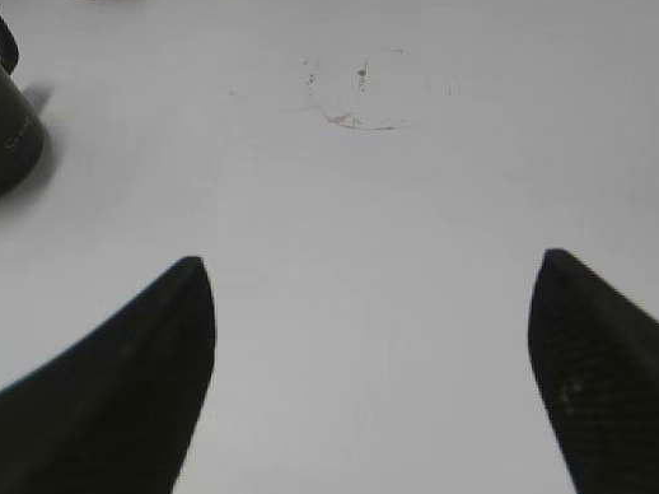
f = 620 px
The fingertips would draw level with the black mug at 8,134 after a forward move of 25.5 centimeters.
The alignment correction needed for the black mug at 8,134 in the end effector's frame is 21.3 centimeters to the left and 5.9 centimeters down.
